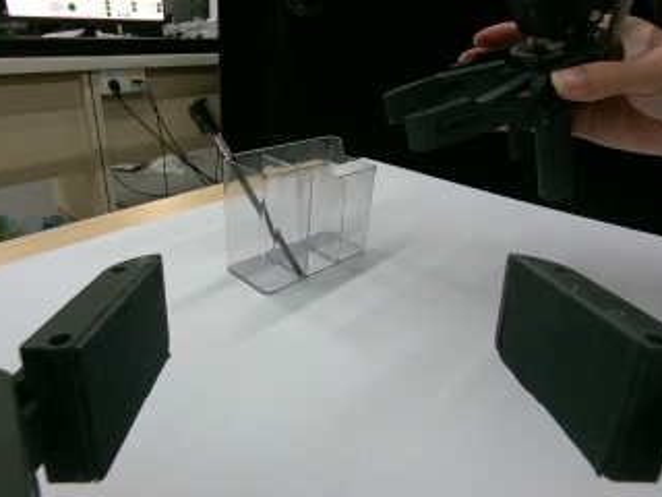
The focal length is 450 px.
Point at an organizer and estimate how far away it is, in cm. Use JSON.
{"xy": [305, 220], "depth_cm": 36.3}
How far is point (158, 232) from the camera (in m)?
0.464
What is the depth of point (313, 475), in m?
0.224
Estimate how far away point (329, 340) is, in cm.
32.0
